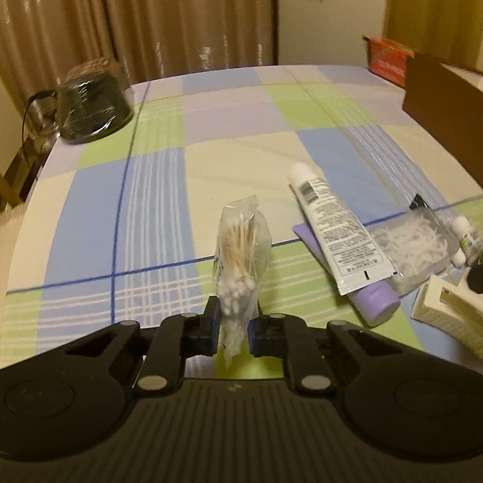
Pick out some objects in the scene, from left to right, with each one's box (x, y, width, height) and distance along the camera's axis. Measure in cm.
white tube: [288, 163, 107, 132]; 18.2 cm
purple tube: [293, 223, 107, 104]; 16.4 cm
red box: [363, 36, 51, 52]; 45.2 cm

